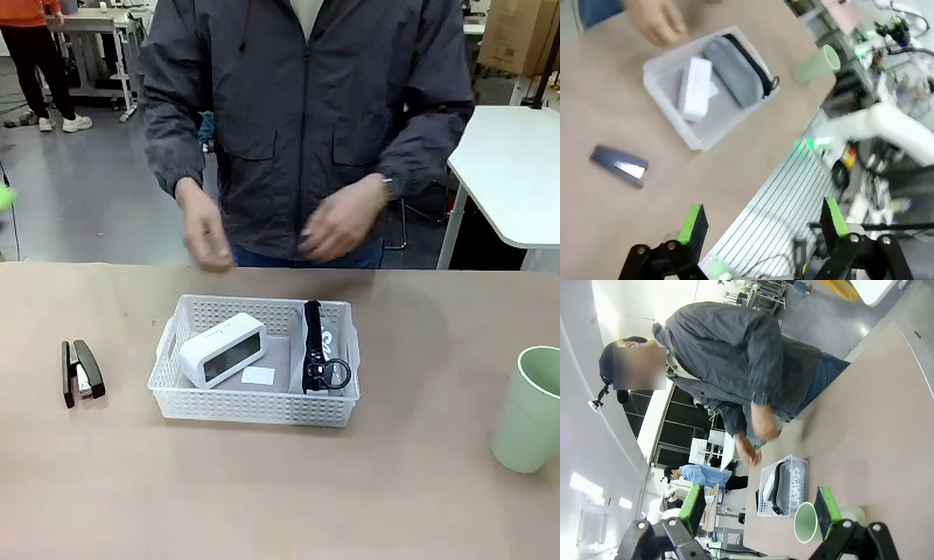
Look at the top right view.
(1) Say whether the stapler seen at (620, 166) is located less than 200 millimeters from the camera that shot this. Reply YES or NO.
Solution: NO
(2) Give me the depth of point (761, 155).
Solution: 577 millimeters
(3) What's the camera depth reading for point (795, 168)?
Solution: 845 millimeters
(4) Point (789, 70) is how far from the camera?
Solution: 719 millimeters
(5) please estimate depth for point (774, 151)
Solution: 608 millimeters
